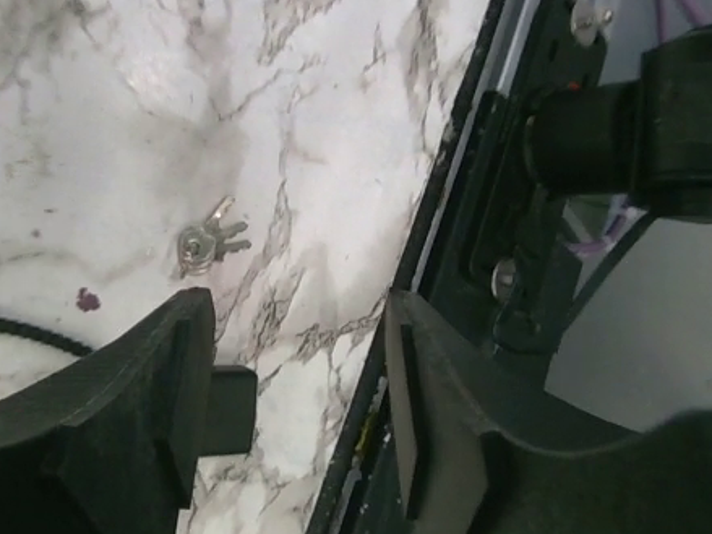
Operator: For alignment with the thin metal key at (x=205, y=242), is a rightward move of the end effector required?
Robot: nope
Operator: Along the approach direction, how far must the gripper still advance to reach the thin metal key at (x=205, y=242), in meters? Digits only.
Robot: 0.080
